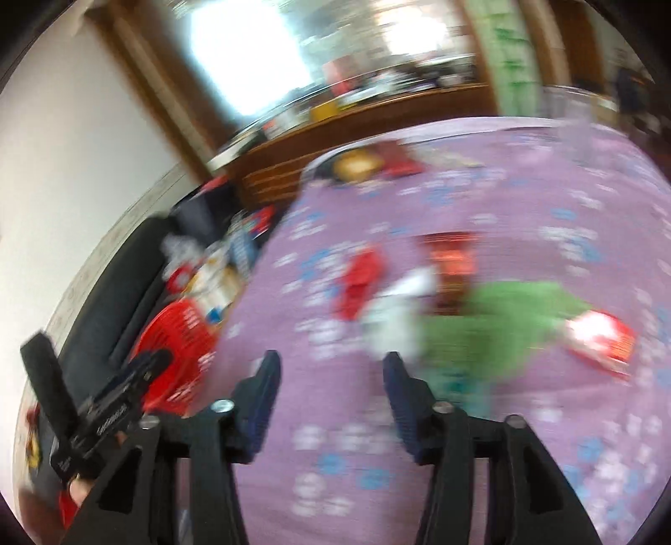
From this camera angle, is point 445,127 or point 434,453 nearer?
point 434,453

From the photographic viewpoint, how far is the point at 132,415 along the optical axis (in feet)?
0.42

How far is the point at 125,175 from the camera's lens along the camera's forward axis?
102.3 centimetres

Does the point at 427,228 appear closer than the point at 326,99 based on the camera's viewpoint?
Yes

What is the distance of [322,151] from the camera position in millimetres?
858

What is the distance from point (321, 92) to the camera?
77.9 centimetres

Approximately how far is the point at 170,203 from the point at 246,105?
0.77 m

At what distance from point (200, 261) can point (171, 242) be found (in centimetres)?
18.1

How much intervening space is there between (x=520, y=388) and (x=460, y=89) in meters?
0.81

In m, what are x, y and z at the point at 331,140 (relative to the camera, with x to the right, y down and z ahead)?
(0.001, -0.531, 0.806)

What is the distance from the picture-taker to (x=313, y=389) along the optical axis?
0.24 metres

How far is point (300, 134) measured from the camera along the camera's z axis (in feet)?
2.69

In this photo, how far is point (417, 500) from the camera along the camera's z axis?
0.14 metres

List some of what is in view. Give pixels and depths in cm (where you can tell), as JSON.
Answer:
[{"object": "red-white packet", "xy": [600, 340]}, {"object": "white wad", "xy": [394, 323], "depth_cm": 19.7}]

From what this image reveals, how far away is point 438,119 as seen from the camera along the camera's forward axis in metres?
0.62

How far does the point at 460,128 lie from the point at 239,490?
78.2 cm

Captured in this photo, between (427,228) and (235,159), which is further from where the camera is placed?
(235,159)

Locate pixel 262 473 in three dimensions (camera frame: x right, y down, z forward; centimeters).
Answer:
(-6.8, 18.1, 19.8)
